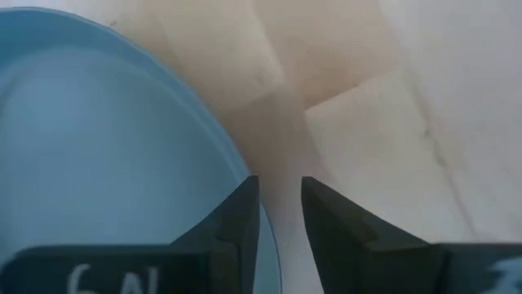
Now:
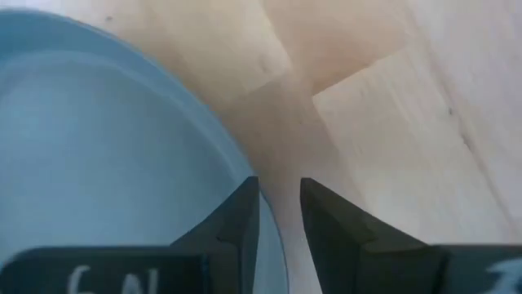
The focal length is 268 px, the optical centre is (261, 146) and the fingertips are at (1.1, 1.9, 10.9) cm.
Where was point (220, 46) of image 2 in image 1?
[221, 56]
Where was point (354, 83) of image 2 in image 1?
[343, 101]
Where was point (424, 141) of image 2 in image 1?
[402, 158]
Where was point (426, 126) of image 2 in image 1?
[404, 144]
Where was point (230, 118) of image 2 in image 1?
[230, 124]
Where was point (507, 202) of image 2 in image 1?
[473, 217]
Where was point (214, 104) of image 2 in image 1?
[215, 110]
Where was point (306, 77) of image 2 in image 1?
[298, 92]
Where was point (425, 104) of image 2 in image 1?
[405, 125]
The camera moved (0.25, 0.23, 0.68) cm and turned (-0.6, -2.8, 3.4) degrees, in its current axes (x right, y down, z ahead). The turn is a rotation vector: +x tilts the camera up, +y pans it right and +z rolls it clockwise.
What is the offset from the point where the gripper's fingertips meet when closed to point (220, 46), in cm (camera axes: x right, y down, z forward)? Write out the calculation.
Same point in image 1: (221, 56)
Lens distortion: small
Corrected for the turn = (221, 56) rotated by (0.6, 2.8, -3.4) degrees = (229, 56)
Shift in y = 56 − 46 = 10 px
Pixels from centre = 56 − 146 = -90 px
Depth = (focal length × move down − pixels from centre × move ahead) ÷ shift = (268 × 0.23 − (-90) × 0.68) ÷ 10 = (61.64 − (-61.2)) ÷ 10 = 122.84 ÷ 10 = 12.3 cm
Right of the camera = (x − centre x) × depth ÷ focal length = (220 − 261) × 12.3 ÷ 268 = -1.9 cm
Down from the camera = (y − centre y) × depth ÷ focal length = (46 − 146) × 12.3 ÷ 268 = -4.6 cm
Offset = (right, down, depth) − fingertips = (-1.9, -4.6, 12.3) − (1.1, 1.9, 10.9) = (-3.0, -6.5, 1.4) cm
Would the fingertips close on that exact spot? no
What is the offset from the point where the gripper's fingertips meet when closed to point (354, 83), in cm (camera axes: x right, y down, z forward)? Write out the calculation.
Same point in image 1: (343, 101)
Lens distortion: small
Corrected for the turn = (343, 101) rotated by (0.6, 2.8, -3.4) degrees = (355, 92)
Shift in y = 92 − 83 = 9 px, too small to triangulate
Estimated depth ≈ 11.2 cm
Right of the camera = (x − centre x) × depth ÷ focal length = (354 − 261) × 11.2 ÷ 268 = 3.9 cm
Down from the camera = (y − centre y) × depth ÷ focal length = (83 − 146) × 11.2 ÷ 268 = -2.6 cm
Offset = (right, down, depth) − fingertips = (3.9, -2.6, 11.2) − (1.1, 1.9, 10.9) = (2.8, -4.5, 0.3) cm
Would the fingertips close on that exact spot? no
